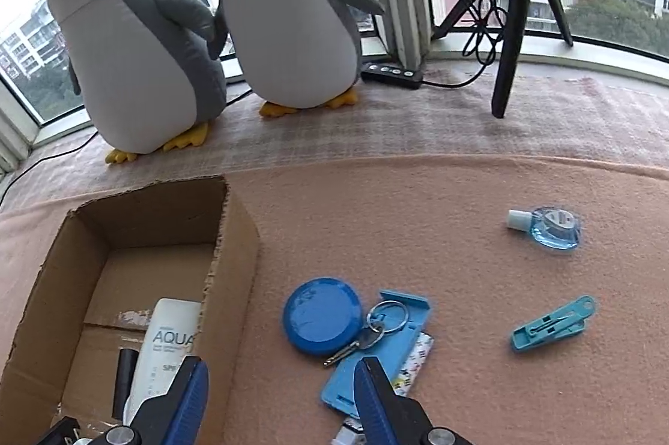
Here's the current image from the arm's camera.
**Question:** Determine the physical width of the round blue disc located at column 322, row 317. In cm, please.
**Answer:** about 5.1 centimetres

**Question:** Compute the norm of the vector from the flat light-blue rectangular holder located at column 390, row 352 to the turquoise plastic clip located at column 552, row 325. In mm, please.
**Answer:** about 99 millimetres

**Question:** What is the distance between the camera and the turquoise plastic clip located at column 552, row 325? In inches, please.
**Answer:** about 6.7 inches

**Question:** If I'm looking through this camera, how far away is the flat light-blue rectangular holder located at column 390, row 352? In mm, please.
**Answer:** about 198 millimetres

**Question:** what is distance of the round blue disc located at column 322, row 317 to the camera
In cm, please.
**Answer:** about 22.3 centimetres

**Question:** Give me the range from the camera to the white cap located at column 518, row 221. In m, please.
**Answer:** about 0.217 metres

